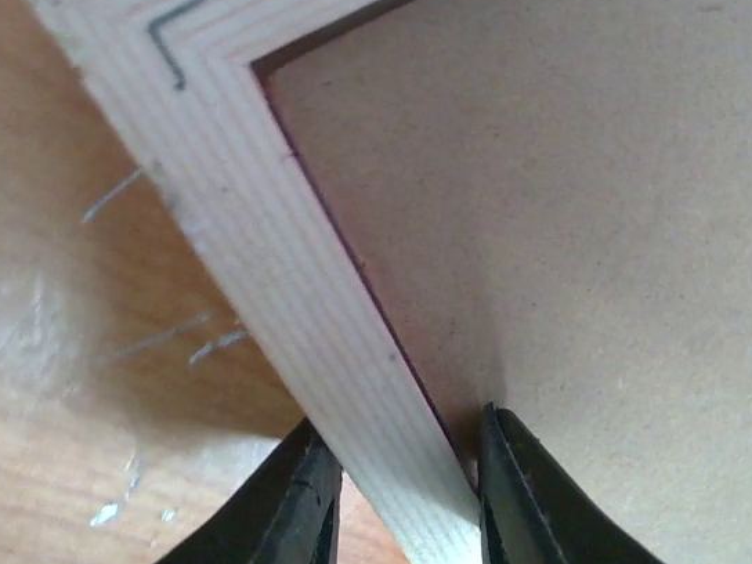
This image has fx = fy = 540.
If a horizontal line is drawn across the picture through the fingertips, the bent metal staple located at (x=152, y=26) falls above it.
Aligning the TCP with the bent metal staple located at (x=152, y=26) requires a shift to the left.
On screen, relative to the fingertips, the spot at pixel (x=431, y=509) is lower.
